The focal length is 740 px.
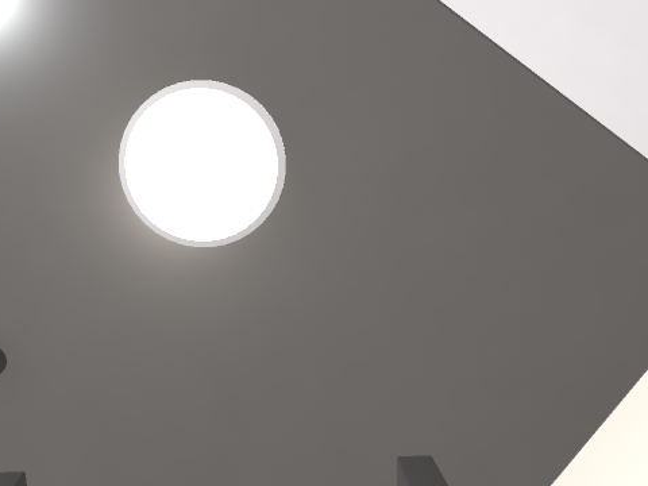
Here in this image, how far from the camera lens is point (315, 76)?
1.310 feet

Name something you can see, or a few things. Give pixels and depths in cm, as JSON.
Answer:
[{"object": "can", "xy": [201, 164], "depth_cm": 36.9}]

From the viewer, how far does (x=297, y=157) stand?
407 millimetres

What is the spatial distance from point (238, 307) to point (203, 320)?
22 mm

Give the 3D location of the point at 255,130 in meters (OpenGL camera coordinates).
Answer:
(-0.034, 0.056, -0.368)

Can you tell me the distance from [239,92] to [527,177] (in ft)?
0.547

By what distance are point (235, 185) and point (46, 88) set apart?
0.392ft

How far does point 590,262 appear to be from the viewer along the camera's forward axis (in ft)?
1.406

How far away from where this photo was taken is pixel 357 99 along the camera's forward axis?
40.3cm

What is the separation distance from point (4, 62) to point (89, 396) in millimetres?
193

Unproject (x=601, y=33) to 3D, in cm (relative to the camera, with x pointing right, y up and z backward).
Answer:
(47.6, 36.1, -130.3)

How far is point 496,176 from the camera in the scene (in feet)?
1.364

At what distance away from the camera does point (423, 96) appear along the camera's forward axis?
1.329 ft

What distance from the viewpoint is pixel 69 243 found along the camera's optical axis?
0.407 metres

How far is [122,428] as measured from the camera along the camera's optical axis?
1.409 ft
